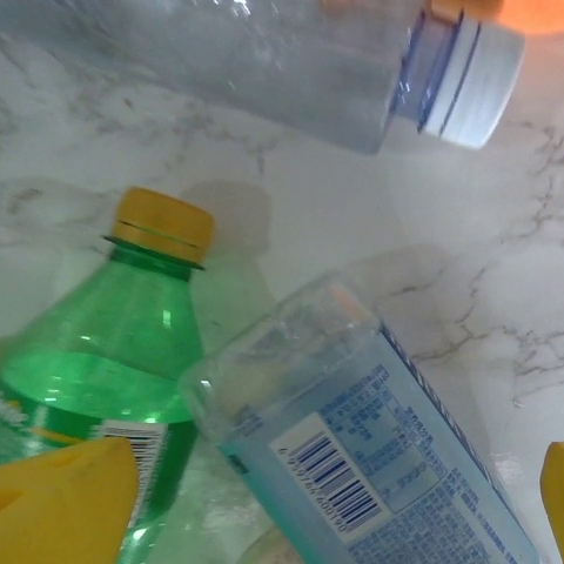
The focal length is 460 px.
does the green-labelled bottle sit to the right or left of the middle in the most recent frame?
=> Left
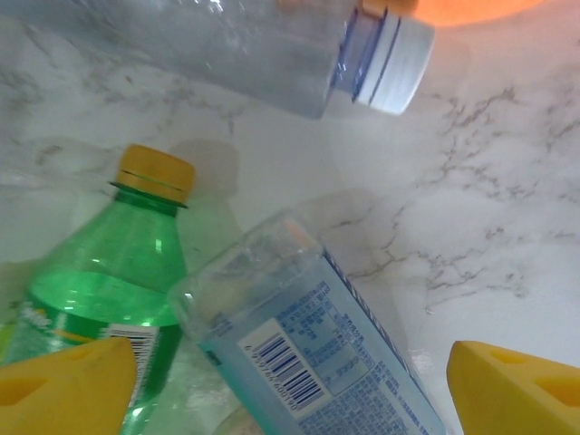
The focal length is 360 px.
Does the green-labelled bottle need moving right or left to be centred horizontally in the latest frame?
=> Right
